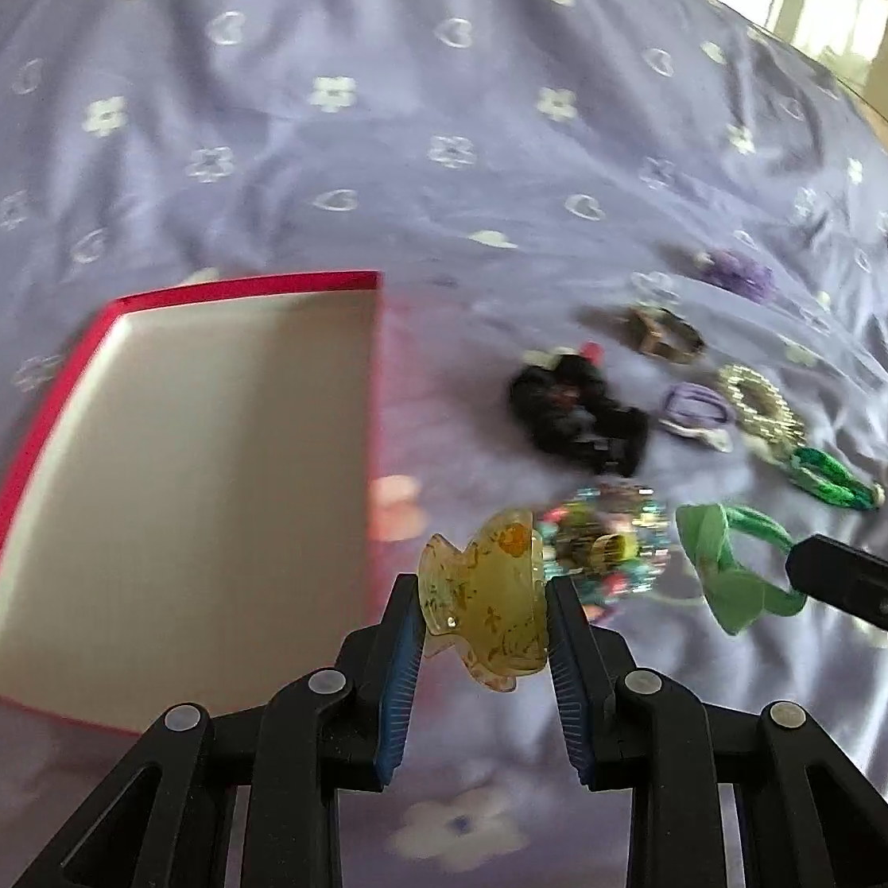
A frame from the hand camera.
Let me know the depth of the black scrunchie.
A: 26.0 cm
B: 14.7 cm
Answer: A
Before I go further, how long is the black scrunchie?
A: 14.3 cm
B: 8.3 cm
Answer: B
